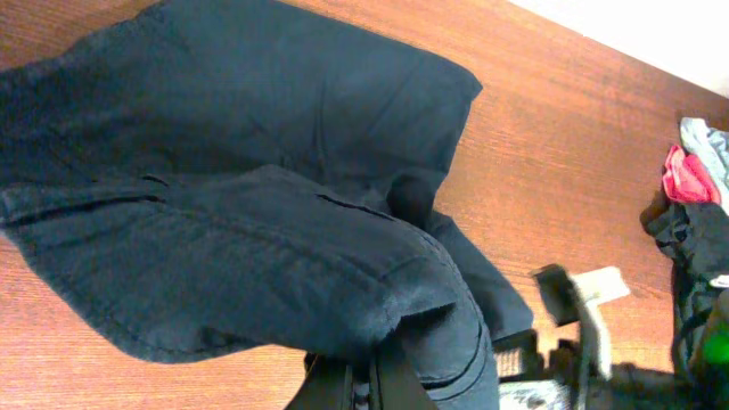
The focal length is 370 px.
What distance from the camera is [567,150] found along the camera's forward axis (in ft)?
1.792

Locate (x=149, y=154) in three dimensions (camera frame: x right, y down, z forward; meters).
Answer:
(-0.188, -0.045, 0.320)

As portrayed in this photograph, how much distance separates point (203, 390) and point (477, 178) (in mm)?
373

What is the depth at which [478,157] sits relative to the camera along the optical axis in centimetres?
47.4

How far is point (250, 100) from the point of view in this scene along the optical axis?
360mm

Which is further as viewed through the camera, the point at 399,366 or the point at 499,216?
the point at 499,216

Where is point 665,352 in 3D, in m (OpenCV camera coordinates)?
(0.459, 0.224, 0.560)

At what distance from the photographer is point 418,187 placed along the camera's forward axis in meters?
0.420

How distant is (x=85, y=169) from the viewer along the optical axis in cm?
29.4

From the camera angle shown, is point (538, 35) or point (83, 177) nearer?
point (83, 177)

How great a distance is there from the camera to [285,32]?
0.384m

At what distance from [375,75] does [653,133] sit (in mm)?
546

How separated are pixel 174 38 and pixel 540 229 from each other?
47.9cm

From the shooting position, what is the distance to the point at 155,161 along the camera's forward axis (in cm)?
32.0

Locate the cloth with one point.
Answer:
(262,171)

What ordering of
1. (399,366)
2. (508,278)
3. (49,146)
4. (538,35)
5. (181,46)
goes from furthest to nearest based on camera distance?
(538,35) > (508,278) > (181,46) > (49,146) > (399,366)

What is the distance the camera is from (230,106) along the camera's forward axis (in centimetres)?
35.3

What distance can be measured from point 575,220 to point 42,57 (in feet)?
2.064
